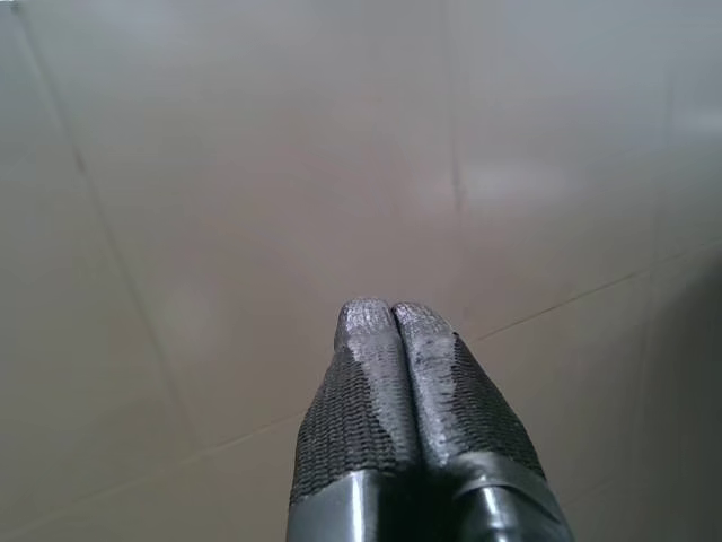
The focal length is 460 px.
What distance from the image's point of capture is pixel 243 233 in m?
0.246

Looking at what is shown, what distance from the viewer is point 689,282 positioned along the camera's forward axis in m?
0.436

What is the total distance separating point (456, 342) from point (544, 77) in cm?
27.9

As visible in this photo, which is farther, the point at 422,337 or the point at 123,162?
the point at 123,162

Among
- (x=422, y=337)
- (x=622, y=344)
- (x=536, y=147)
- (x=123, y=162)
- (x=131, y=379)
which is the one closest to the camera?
(x=422, y=337)

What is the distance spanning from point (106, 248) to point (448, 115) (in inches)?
7.90

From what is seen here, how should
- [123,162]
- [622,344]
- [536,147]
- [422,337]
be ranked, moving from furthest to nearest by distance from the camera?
[622,344] > [536,147] > [123,162] > [422,337]

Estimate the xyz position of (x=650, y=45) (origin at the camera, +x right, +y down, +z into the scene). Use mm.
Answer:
(204, -160, 326)

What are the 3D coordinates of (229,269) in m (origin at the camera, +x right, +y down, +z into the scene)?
(-0.073, 0.000, 0.250)

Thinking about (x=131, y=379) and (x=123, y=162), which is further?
(x=131, y=379)

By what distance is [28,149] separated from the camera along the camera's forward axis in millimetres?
199

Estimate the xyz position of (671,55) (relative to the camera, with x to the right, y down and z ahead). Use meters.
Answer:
(0.227, -0.158, 0.338)

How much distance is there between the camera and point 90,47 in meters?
0.197

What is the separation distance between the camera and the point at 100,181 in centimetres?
21.3

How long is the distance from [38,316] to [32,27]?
0.128m

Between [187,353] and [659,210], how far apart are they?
1.259 ft

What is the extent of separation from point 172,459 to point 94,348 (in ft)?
0.281

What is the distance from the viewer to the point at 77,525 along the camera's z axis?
0.263 meters

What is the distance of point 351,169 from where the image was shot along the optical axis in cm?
25.9

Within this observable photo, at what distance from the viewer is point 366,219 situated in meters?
0.273

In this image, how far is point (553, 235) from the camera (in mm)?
345

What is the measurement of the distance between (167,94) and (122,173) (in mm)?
43
